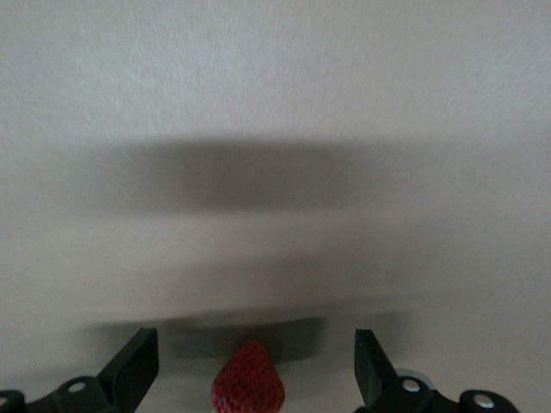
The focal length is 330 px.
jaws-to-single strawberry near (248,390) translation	left: 0.1 inches; down: 0.4 inches; back: 1.0 inches
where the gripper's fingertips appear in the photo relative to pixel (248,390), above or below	above
